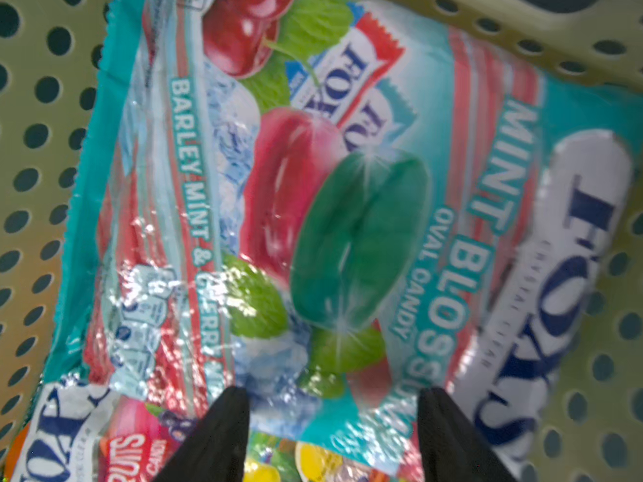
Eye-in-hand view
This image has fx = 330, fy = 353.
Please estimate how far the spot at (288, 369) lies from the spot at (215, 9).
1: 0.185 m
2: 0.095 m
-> 2
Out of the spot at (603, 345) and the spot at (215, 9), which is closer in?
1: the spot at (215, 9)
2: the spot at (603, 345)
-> 1
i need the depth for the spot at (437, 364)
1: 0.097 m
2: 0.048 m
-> 1
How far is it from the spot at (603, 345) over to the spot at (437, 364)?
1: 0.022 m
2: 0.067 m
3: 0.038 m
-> 2
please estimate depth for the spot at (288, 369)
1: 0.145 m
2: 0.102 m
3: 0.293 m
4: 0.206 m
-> 2
